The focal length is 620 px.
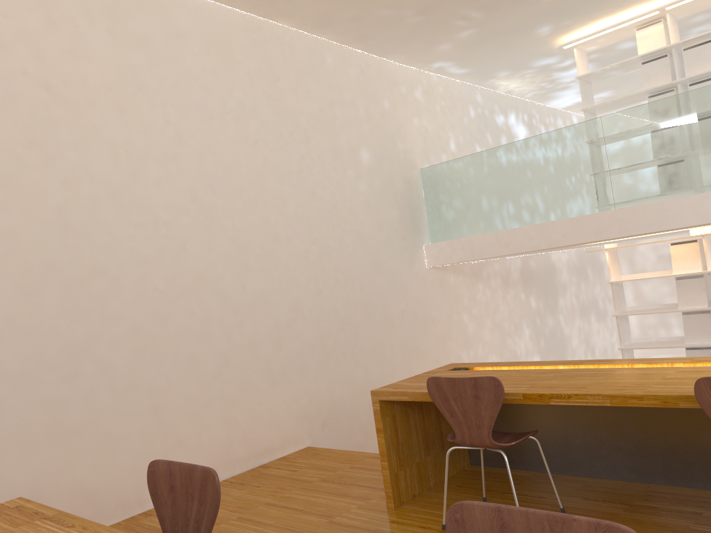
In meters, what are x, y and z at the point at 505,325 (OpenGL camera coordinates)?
(1.73, -0.68, -7.07)

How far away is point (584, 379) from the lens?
8.78 feet

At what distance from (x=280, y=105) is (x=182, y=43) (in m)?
0.90

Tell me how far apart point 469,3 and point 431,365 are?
3.25m

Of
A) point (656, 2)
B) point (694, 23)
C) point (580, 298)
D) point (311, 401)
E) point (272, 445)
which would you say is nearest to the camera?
point (272, 445)

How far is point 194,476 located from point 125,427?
2.08 metres

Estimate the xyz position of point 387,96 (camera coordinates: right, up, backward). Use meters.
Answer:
(0.31, 1.65, -5.96)

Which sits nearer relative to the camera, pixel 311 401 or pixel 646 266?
pixel 311 401

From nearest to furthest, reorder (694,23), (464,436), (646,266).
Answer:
(464,436) → (694,23) → (646,266)

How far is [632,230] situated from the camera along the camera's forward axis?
4762mm

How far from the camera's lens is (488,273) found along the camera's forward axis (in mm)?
6938

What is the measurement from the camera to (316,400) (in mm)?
4793

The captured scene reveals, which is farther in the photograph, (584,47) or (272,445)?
(584,47)

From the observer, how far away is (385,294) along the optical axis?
18.2ft

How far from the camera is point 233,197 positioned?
14.6ft

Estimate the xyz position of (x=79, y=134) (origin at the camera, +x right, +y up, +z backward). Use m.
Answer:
(-1.65, 0.79, -3.67)

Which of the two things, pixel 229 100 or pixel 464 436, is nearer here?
pixel 464 436

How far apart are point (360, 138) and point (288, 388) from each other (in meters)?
2.36

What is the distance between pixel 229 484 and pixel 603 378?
2.48 m

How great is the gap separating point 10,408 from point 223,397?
4.35ft

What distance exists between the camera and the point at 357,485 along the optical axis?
141 inches

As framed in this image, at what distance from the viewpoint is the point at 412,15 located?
521cm

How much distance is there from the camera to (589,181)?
199 inches
